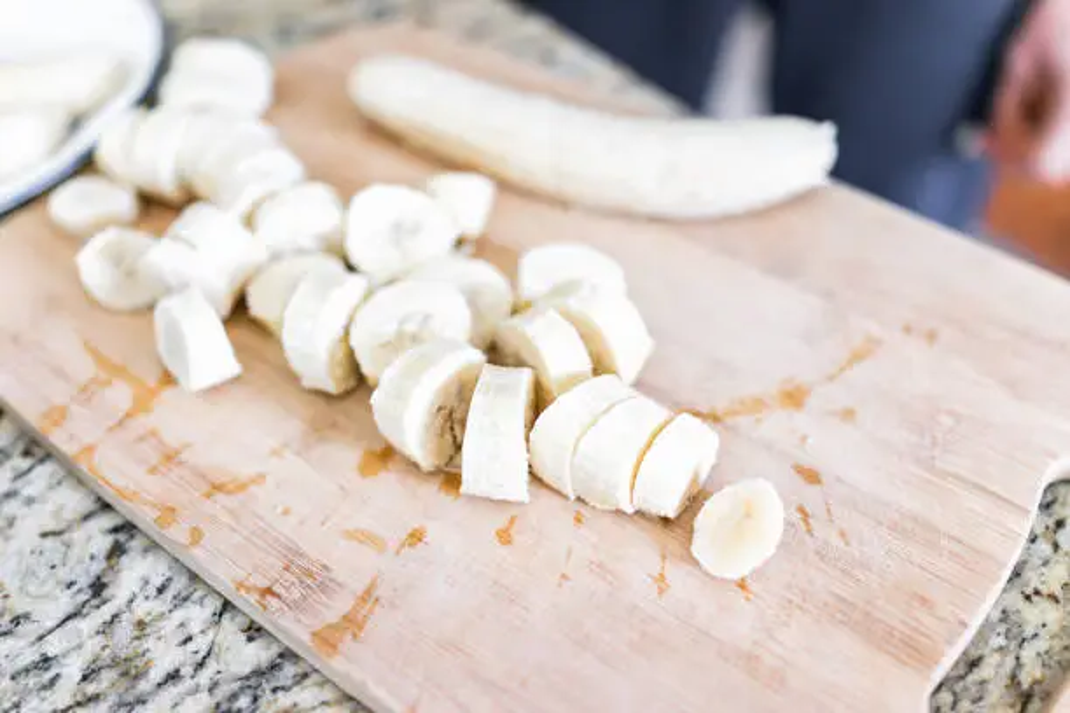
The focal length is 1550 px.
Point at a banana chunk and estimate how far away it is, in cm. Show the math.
Location: (499, 436)
Opposite edges: (492, 498), (506, 367)
Size in pixels = sqrt((506 - 492)**2 + (498 - 367)**2) = 132 px
Physical size ~ 3.3 cm
Depth = focal length * physical size / size in pixels = 1550 * 3.3 / 132 = 38.8 cm
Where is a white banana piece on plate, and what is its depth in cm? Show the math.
Location: (597, 145)
Opposite edges: (352, 96), (820, 184)
Size in pixels = sqrt((820 - 352)**2 + (184 - 96)**2) = 476 px
Physical size ~ 14.8 cm
Depth = focal length * physical size / size in pixels = 1550 * 14.8 / 476 = 48.2 cm
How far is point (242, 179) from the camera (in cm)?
46.4
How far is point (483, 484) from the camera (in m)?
0.40
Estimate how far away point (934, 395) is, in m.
0.43
